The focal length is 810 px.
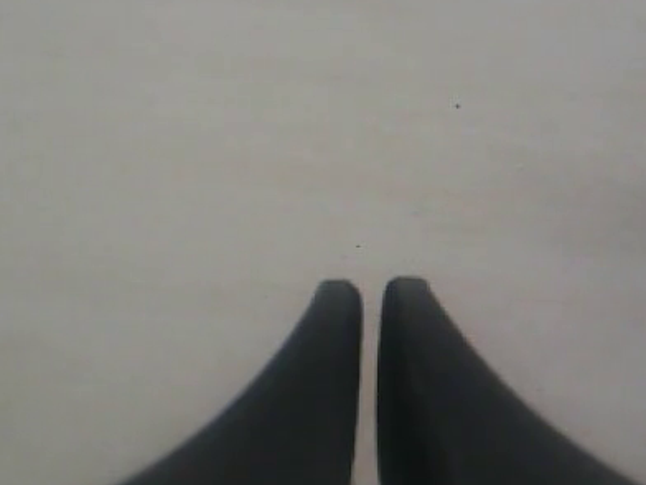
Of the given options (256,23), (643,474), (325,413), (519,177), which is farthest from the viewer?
(256,23)

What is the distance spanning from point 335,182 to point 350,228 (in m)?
0.04

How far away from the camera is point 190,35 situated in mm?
561

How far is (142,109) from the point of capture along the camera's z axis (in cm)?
49.1

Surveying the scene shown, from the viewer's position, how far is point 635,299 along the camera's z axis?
0.36 m

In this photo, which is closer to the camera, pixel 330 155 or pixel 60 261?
pixel 60 261

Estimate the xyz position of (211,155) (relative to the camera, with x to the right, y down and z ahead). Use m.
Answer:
(-0.062, -0.048, 0.453)

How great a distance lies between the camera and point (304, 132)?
468mm

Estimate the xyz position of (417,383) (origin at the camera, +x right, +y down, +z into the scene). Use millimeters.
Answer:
(10, 15, 87)

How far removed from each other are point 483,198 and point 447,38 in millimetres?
181

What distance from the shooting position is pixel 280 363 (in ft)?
0.30

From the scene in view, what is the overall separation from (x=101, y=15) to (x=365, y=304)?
1.766ft

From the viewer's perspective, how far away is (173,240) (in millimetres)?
401

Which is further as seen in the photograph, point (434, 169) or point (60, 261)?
point (434, 169)

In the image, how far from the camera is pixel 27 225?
0.41 meters

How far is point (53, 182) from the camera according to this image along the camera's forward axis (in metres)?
0.44

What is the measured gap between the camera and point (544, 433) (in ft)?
0.25

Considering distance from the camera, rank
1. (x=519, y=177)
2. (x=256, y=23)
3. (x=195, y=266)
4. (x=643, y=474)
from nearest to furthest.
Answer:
1. (x=643, y=474)
2. (x=195, y=266)
3. (x=519, y=177)
4. (x=256, y=23)

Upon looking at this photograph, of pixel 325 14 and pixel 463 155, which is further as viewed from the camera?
pixel 325 14

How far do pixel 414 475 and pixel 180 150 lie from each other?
399mm

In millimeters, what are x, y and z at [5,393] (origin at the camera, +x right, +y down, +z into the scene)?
(-123, 58, 338)

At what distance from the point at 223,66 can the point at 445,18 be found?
0.551 feet

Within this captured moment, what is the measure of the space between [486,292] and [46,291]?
0.646 ft
